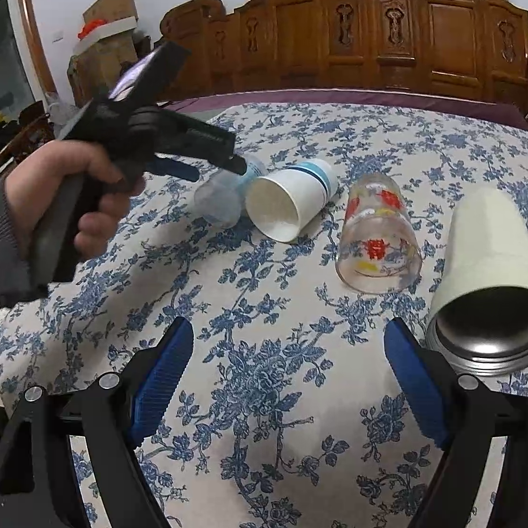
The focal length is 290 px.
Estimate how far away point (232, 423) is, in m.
0.172
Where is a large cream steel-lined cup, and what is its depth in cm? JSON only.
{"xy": [494, 319], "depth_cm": 16.7}
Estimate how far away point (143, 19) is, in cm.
141.2
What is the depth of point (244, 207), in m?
0.320
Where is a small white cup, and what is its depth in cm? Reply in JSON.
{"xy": [283, 201], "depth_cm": 27.1}
